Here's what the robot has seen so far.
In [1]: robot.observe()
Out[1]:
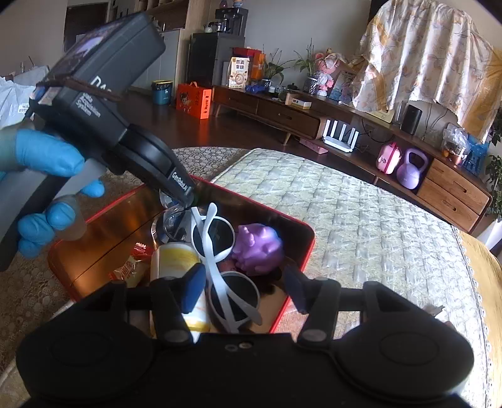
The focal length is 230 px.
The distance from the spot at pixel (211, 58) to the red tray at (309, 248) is 233.5 cm.
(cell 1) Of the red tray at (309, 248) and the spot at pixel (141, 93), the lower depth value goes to the red tray at (309, 248).
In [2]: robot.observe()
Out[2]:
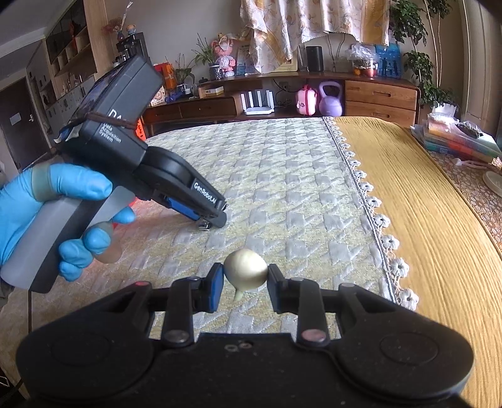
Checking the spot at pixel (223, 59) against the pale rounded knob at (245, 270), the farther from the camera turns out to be the spot at pixel (223, 59).
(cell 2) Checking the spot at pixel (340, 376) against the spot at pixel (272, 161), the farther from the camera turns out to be the spot at pixel (272, 161).
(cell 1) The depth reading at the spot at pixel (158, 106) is 238.2 cm.
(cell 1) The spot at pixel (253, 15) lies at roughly 173.7 cm from the camera.
